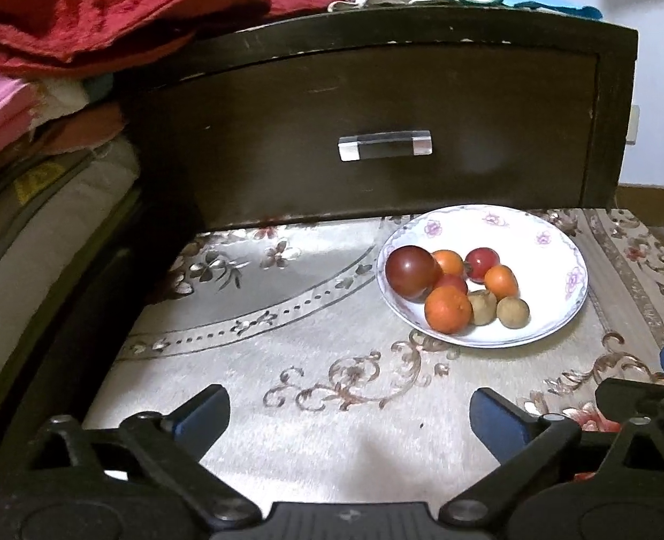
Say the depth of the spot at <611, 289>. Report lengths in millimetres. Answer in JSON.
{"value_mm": 299}
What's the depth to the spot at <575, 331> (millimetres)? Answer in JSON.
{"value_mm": 275}
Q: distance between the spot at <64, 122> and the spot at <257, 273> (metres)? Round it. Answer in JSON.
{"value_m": 0.26}
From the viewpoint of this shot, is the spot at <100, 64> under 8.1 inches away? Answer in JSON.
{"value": false}
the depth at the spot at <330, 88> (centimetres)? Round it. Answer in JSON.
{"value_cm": 35}
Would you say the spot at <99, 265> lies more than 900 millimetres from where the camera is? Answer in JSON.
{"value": false}
